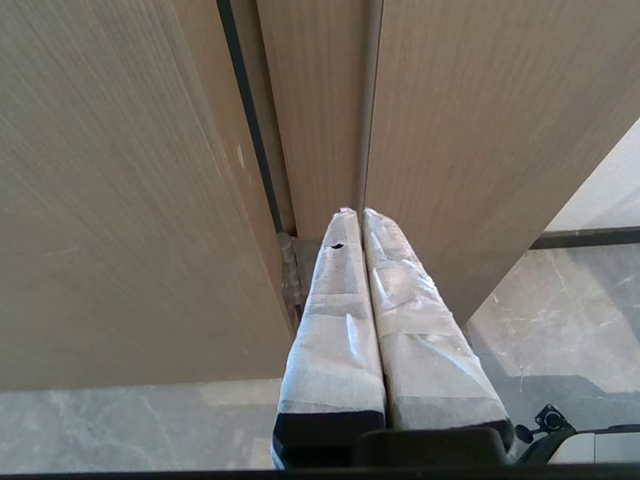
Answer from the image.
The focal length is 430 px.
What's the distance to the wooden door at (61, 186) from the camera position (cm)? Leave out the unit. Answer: 22.2
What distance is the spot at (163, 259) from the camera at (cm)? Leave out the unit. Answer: 29.7
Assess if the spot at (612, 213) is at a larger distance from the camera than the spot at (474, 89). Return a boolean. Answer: True
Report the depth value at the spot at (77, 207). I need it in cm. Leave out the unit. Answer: 24.0
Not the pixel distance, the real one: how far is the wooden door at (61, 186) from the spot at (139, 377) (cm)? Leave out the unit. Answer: 48.4
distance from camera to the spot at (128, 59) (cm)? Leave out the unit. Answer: 15.9
